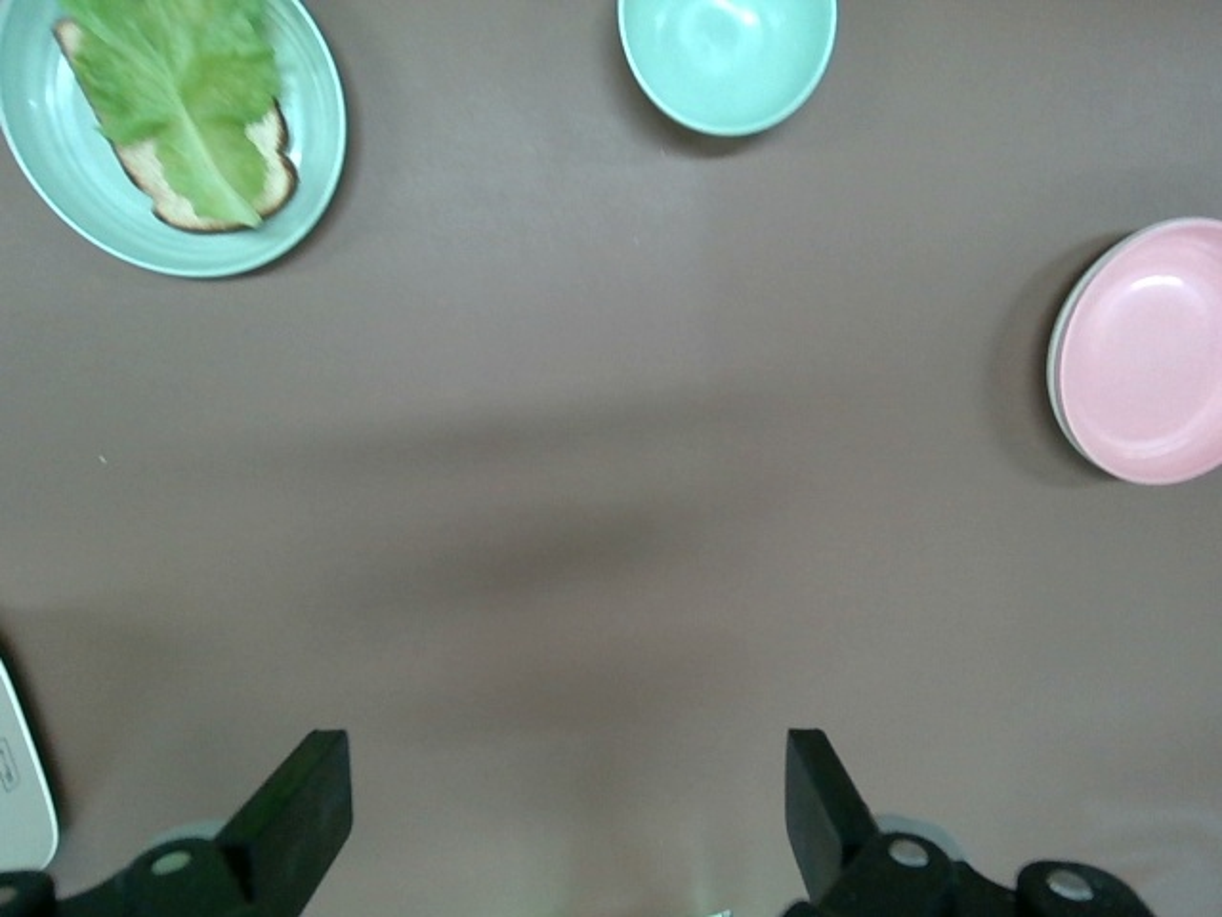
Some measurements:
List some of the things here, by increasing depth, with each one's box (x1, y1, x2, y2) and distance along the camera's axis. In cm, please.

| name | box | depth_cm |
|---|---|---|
| green lettuce leaf | [61, 0, 281, 225] | 43.6 |
| teal plate | [0, 0, 348, 277] | 45.5 |
| bread slice | [53, 19, 298, 233] | 45.9 |
| teal plate | [619, 0, 836, 136] | 48.6 |
| pink plate | [1048, 218, 1222, 483] | 57.3 |

